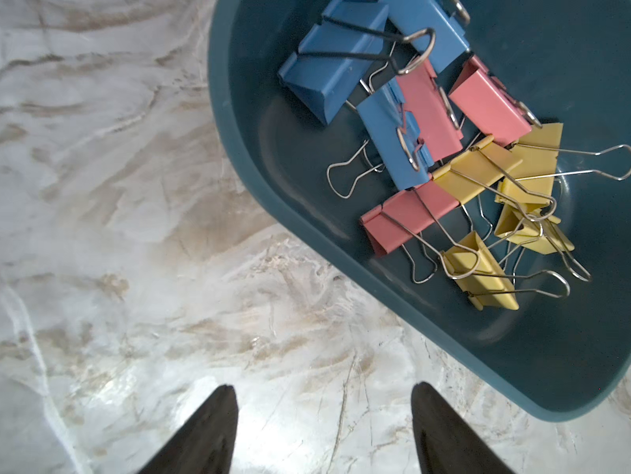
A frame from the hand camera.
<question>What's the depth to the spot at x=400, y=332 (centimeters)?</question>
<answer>Close to 17.7 cm.</answer>
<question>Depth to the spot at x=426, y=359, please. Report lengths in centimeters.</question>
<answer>Close to 18.4 cm.</answer>
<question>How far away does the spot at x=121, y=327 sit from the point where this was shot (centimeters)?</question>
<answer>About 13.9 cm.</answer>
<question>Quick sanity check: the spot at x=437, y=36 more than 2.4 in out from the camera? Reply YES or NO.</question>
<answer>YES</answer>
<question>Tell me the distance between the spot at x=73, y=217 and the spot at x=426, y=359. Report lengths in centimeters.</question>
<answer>Straight line: 21.9 cm.</answer>
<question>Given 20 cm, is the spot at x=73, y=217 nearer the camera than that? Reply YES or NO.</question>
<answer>YES</answer>
